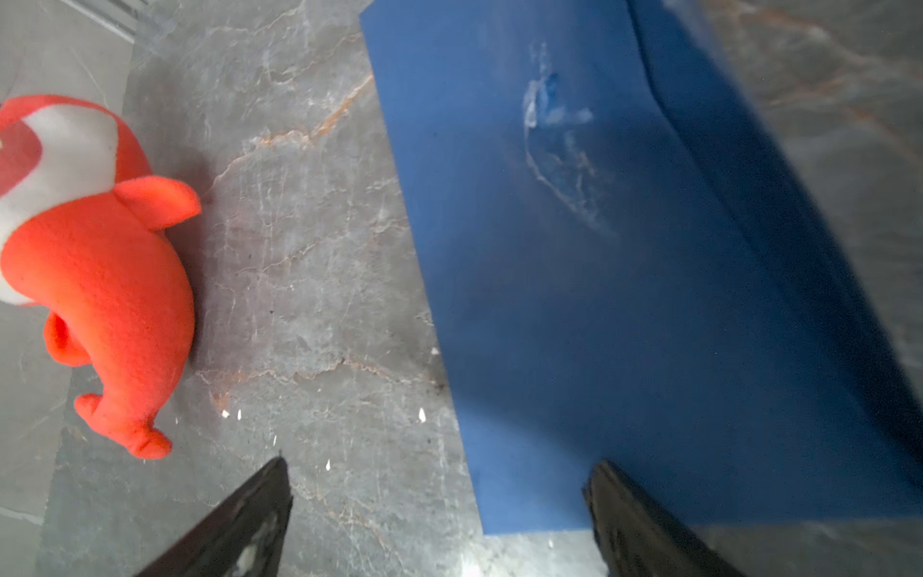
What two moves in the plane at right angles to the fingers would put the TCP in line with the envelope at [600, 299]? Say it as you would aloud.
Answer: right by five centimetres, up by four centimetres
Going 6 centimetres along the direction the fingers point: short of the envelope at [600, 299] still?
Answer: nope
